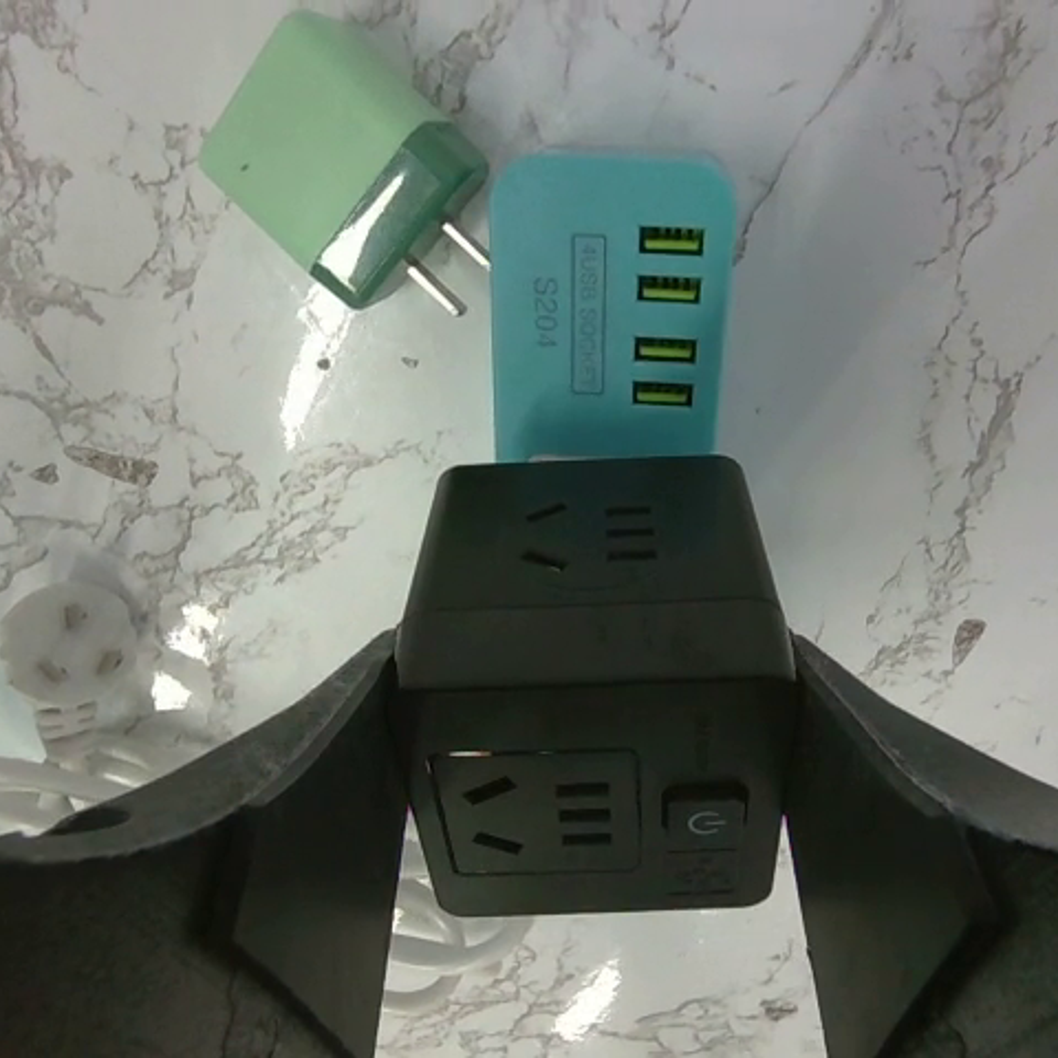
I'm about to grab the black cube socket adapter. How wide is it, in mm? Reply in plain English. 55 mm, roughly.
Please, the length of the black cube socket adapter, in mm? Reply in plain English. It comes to about 78 mm.
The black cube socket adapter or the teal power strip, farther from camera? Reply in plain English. The teal power strip is farther.
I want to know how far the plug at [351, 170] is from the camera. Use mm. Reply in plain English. Estimated at 171 mm.
